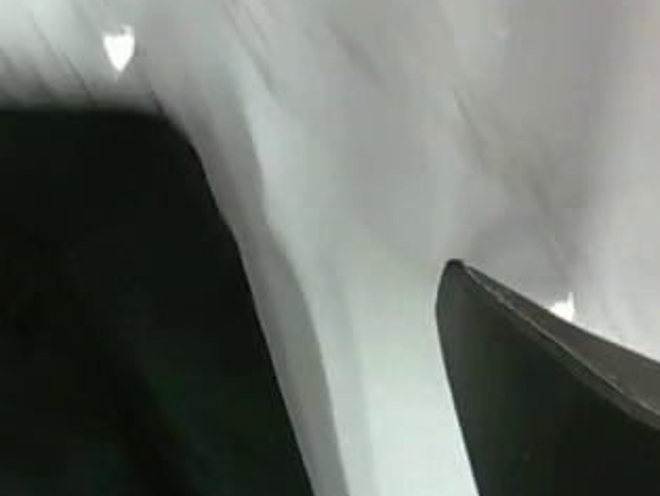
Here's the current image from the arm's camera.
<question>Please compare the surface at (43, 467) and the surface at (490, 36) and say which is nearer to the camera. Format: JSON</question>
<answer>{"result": "surface at (490, 36)"}</answer>
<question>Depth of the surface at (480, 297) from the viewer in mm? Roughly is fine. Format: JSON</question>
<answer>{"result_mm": 134}</answer>
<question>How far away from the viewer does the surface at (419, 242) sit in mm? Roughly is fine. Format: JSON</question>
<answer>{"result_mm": 159}</answer>
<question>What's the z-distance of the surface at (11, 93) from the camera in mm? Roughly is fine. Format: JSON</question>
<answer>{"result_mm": 151}</answer>
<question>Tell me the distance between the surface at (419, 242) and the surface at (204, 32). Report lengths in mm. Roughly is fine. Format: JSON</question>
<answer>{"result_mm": 56}</answer>
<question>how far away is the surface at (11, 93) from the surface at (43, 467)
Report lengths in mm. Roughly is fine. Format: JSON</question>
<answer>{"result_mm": 86}</answer>
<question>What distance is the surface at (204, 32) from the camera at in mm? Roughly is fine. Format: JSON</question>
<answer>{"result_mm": 144}</answer>
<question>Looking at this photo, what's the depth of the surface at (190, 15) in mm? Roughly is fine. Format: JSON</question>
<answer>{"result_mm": 143}</answer>
